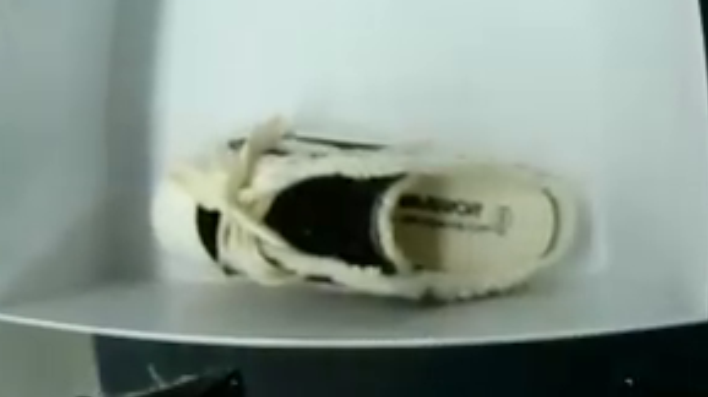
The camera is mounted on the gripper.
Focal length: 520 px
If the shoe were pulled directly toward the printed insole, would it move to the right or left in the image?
right
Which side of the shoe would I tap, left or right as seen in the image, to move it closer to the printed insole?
left
